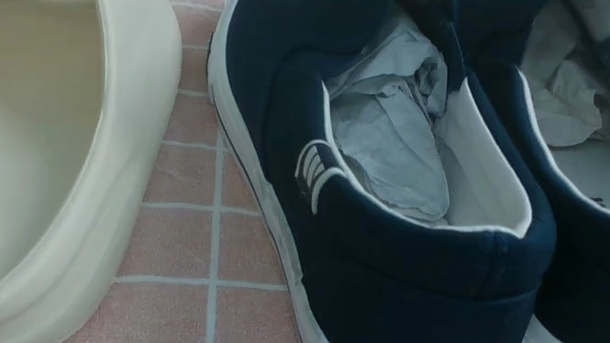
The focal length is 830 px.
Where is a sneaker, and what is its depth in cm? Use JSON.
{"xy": [415, 253], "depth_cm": 25.2}
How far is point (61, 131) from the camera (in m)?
0.39
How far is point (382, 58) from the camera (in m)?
0.33
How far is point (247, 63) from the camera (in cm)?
37.2
